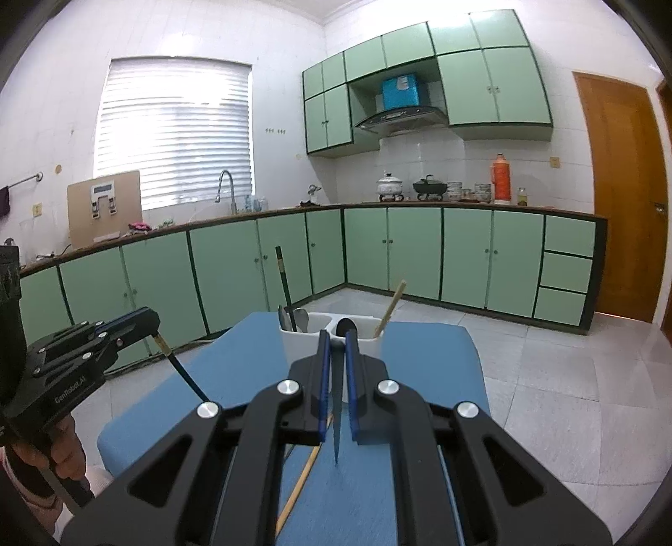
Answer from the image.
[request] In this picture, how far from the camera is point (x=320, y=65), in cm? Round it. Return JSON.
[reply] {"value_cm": 204}
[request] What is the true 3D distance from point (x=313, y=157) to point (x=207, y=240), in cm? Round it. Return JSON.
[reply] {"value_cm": 167}
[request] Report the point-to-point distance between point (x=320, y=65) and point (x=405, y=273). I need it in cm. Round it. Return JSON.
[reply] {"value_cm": 230}
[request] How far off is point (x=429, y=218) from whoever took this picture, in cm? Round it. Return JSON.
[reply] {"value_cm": 174}
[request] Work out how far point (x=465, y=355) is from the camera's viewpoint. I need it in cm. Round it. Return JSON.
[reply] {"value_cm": 46}
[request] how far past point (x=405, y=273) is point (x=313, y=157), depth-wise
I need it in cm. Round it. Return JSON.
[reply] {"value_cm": 60}
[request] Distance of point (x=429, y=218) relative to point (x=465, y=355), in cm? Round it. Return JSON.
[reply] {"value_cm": 146}
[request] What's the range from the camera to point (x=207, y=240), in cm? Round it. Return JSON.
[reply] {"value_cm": 144}
